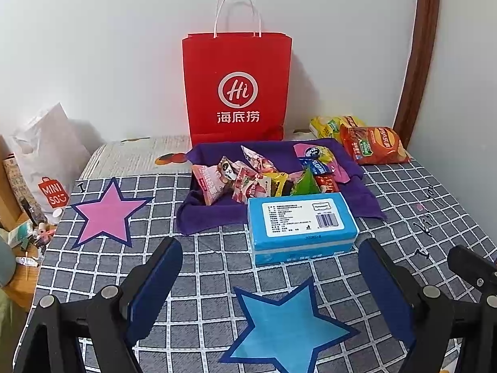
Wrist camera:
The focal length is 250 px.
1. Could you estimate how far the blue box is from the camera? Use inches.
It's about 13.5 inches away.
2. What's the grasp width for the blue box? Use inches.
That'd be about 3.9 inches.
3. Q: distance between the purple cloth at [194, 218] and the blue box at [297, 227]? Use inches.
Somewhere around 6.5 inches.
4. Between the grey checked cloth at [201, 320] and the red paper bag at [237, 74], which is at greater depth?
The red paper bag is further.
5. camera to the purple cloth at [194, 218] distance pls
Use inches.
15.1 inches or so.
